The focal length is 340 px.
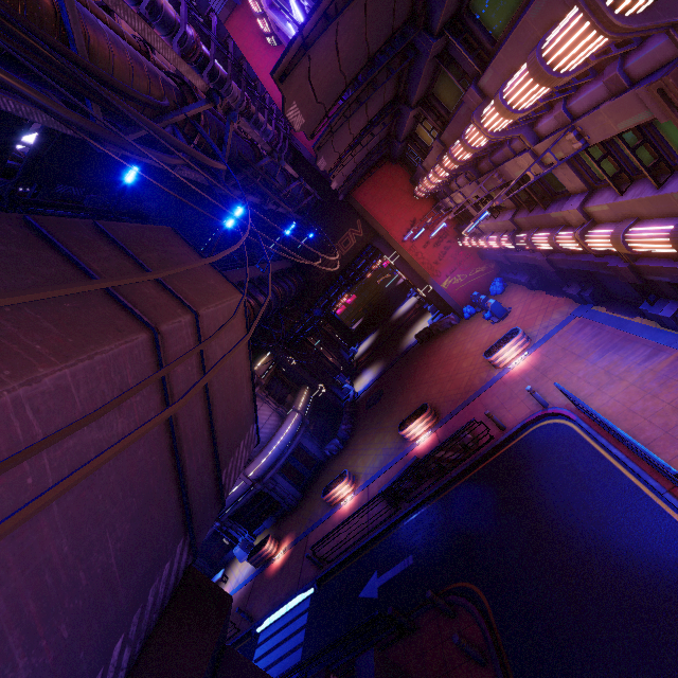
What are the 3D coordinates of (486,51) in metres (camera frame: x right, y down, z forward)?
(3.92, -7.62, 8.98)

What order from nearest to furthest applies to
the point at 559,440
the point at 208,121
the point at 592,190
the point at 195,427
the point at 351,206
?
the point at 195,427 → the point at 208,121 → the point at 592,190 → the point at 559,440 → the point at 351,206

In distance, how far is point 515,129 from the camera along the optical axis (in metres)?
9.61

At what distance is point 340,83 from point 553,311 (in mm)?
14757

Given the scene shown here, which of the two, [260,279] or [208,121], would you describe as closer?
[208,121]

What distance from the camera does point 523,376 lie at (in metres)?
15.4

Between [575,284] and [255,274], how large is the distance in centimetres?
1565

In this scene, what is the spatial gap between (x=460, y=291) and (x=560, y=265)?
435 inches

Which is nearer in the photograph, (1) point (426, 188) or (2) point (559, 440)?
(2) point (559, 440)

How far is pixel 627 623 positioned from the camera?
7180 millimetres

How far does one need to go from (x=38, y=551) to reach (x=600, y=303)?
19.0 m

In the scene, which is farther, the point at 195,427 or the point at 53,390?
the point at 195,427

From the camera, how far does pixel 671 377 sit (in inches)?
398

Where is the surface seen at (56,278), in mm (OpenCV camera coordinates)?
(-4151, -896, 4984)

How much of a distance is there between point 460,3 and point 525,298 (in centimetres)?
1599

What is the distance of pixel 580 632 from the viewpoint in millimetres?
7660

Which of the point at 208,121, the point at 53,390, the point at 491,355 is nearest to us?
the point at 53,390

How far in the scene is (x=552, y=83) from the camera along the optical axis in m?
6.54

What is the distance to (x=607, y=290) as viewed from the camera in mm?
14531

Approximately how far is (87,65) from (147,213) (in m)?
22.2

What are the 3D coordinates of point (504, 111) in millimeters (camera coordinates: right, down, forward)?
(4031, -5525, 8242)

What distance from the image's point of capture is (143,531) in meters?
5.45

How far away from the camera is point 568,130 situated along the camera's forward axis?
7.84 metres
